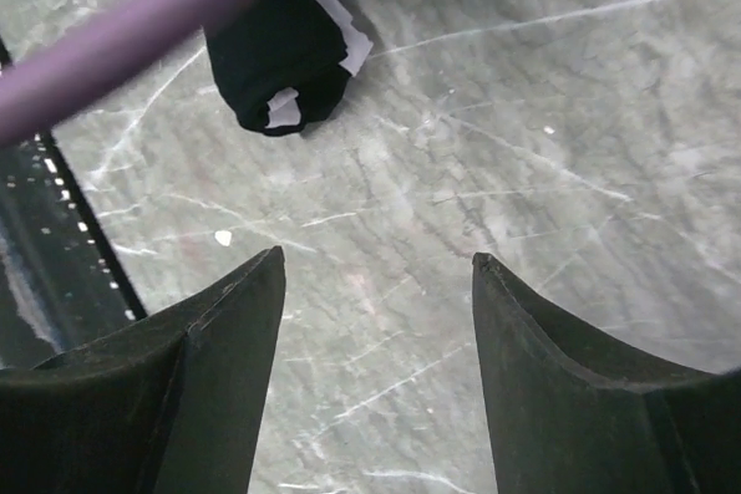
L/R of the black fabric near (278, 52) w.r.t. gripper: left
